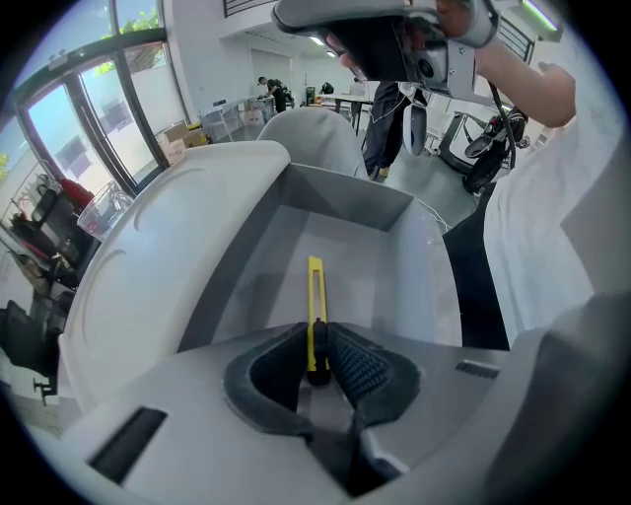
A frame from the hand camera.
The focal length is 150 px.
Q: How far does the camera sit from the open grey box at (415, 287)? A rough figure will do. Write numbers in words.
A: Nine centimetres
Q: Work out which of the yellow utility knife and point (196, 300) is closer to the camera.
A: Point (196, 300)
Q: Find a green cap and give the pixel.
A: No green cap in view
